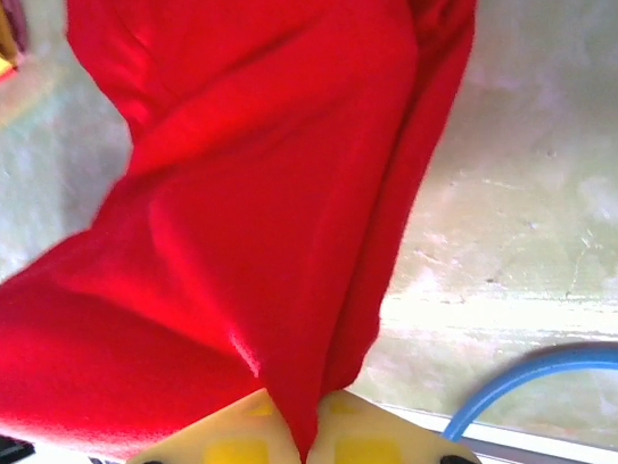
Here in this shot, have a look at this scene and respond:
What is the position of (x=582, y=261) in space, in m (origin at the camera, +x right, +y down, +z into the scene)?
(0.116, 0.012, 0.191)

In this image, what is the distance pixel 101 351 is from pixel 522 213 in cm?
19.7

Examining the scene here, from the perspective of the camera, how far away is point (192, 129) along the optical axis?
252mm

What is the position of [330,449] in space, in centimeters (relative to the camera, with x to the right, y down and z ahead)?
(0.3, 3.4, 6.8)

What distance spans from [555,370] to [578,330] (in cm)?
2.1

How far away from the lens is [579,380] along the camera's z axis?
7.86 inches

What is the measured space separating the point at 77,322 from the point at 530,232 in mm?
208

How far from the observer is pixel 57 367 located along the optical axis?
19.4cm

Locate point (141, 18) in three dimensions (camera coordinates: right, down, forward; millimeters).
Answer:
(-105, -134, 275)

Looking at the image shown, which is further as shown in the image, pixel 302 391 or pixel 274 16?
pixel 274 16

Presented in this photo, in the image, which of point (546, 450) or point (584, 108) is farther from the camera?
point (546, 450)

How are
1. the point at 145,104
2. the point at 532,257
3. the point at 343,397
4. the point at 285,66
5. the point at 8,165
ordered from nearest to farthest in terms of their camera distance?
1. the point at 343,397
2. the point at 532,257
3. the point at 285,66
4. the point at 145,104
5. the point at 8,165

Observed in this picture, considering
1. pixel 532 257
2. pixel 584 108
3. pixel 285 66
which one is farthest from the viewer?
pixel 285 66

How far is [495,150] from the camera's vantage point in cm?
20.0

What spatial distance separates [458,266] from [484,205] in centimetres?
3.3

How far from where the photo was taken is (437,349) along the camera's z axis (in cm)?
23.3

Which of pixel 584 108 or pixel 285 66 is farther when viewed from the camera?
pixel 285 66

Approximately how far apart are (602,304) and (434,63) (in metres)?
0.126

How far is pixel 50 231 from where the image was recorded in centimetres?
41.8

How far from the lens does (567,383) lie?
0.203m

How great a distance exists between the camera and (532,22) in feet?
0.603

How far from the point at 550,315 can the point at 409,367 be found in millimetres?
78

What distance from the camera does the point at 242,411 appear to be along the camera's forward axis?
0.079m
